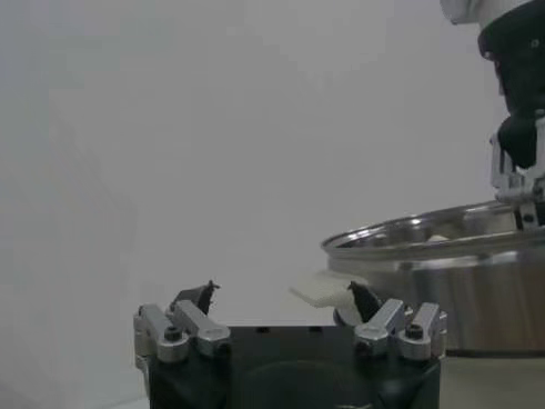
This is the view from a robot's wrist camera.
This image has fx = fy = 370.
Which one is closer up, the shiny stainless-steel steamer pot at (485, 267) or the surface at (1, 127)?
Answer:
shiny stainless-steel steamer pot at (485, 267)
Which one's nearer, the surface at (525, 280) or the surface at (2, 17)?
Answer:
surface at (525, 280)
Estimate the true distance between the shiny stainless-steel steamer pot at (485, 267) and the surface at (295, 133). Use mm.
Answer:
498
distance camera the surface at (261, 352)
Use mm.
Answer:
143
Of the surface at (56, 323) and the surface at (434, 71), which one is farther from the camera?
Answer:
surface at (434, 71)
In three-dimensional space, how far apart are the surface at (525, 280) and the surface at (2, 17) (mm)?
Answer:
754
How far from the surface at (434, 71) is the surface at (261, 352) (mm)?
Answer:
748
